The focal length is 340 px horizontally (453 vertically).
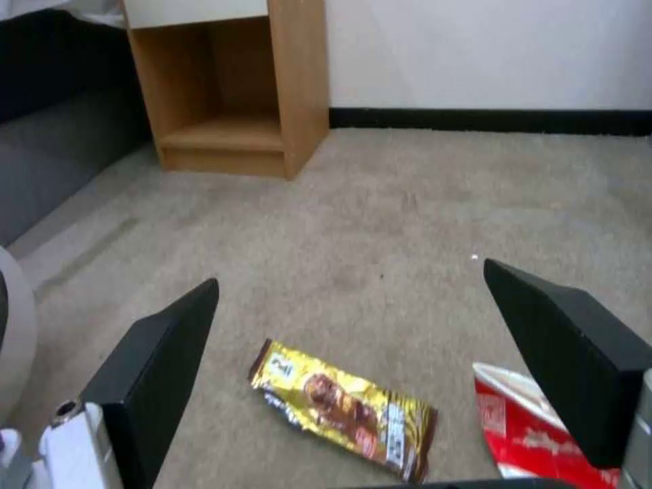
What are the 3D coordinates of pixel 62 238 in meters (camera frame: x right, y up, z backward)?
(-0.554, 0.004, -0.700)

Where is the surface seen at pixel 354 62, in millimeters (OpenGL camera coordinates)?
(83, 388, -972)

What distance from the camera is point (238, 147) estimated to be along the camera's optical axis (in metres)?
0.829

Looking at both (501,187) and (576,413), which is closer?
(576,413)

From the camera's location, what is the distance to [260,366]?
1.287 feet

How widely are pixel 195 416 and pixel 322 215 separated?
382 mm

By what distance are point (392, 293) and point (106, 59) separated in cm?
83.4

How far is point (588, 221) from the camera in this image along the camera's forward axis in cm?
58.1

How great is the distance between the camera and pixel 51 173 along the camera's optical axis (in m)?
0.793

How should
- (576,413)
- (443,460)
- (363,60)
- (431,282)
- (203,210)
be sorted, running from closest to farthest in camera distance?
1. (576,413)
2. (443,460)
3. (431,282)
4. (203,210)
5. (363,60)

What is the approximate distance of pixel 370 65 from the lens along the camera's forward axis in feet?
3.155

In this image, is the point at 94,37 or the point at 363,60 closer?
the point at 94,37

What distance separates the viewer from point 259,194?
0.769m

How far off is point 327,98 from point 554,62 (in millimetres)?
590

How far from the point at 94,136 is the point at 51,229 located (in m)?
0.285

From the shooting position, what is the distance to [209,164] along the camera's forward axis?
2.895 feet

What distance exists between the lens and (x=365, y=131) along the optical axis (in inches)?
39.68
